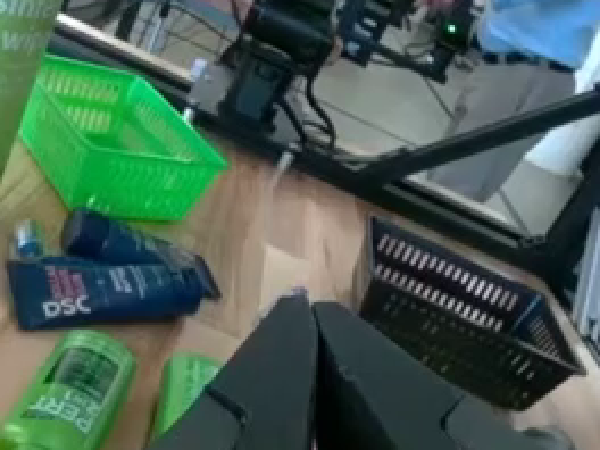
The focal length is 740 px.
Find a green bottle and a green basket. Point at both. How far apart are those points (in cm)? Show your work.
Green bottle: at (62, 417), depth ≈ 29.4 cm
Green basket: at (128, 162), depth ≈ 48.4 cm
Gap across the image ≈ 11.6 cm
Depth gap = 48.4 - 29.4 = 19.0 cm
Distance = sqrt(gap across the image^2 + depth gap^2) = sqrt(11.6^2 + 19.0^2) = 22.3 cm
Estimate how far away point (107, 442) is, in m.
0.328
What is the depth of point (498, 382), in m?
0.519
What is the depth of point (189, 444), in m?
0.064
